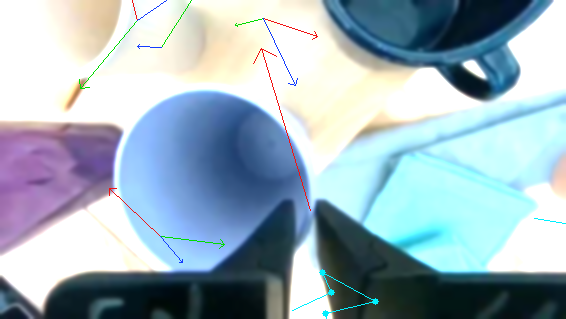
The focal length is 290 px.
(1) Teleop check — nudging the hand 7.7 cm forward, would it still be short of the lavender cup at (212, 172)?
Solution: no
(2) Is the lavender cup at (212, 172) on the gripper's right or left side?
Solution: left
